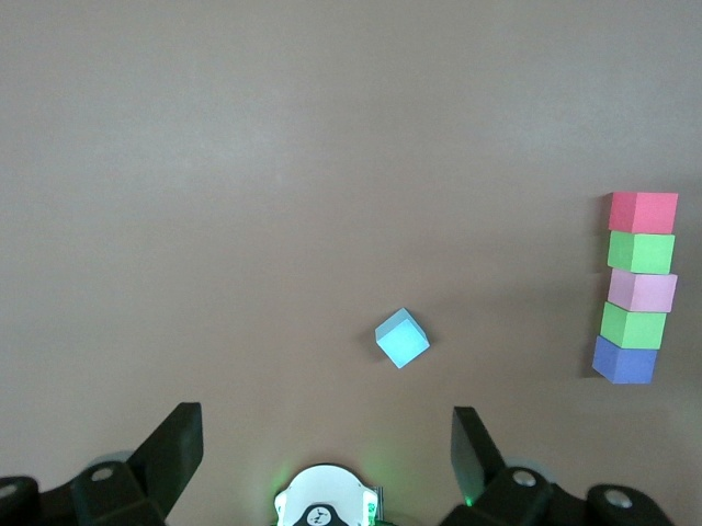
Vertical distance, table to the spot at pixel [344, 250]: 0 mm.
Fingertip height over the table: 533 mm.
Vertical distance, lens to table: 683 mm.
